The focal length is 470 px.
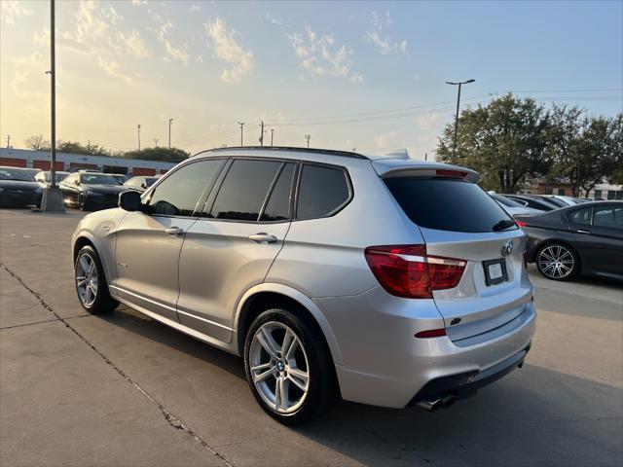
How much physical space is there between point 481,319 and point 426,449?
0.88 meters

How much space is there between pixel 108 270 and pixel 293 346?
2.59 metres

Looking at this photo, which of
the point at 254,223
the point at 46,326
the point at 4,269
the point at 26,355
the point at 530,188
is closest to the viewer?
the point at 254,223

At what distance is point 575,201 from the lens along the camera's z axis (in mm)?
20625

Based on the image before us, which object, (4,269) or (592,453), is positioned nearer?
(592,453)

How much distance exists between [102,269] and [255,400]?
2385mm

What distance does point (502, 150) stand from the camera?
42.1m

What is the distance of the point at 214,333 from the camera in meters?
3.45

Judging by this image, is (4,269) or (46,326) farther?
(4,269)

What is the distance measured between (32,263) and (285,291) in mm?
6189

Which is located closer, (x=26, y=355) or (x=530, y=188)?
(x=26, y=355)

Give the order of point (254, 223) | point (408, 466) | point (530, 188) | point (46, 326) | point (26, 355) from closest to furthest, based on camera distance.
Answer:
point (408, 466) → point (254, 223) → point (26, 355) → point (46, 326) → point (530, 188)

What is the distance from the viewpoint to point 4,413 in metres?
2.98

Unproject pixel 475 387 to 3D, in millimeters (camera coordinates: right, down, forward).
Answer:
(931, 876, 2660)

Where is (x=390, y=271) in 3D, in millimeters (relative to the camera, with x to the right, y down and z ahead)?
(429, 208, 2537)

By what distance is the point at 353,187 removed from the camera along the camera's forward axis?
2.90 metres

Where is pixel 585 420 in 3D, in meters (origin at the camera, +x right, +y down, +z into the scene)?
(1.97, 1.35, 3.37)

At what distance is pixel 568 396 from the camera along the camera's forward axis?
373cm

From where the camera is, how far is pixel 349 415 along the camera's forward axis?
323 cm

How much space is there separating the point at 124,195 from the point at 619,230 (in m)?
7.57

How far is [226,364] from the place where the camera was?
392cm

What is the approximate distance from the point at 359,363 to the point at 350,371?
81mm

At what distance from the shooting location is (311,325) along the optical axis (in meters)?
2.81
